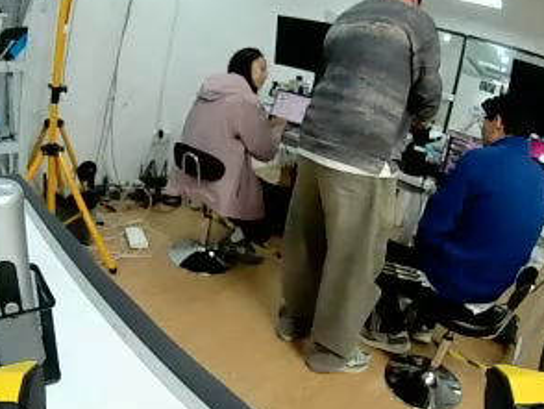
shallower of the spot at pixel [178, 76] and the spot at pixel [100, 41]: the spot at pixel [100, 41]
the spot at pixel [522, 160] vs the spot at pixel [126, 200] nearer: the spot at pixel [522, 160]
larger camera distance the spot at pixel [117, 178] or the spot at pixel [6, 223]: the spot at pixel [117, 178]
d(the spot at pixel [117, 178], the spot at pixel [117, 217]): 0.53 meters
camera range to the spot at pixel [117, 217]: 2.43 meters
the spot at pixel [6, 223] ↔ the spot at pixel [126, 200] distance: 2.59 meters
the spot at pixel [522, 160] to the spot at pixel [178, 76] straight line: 2.59 meters
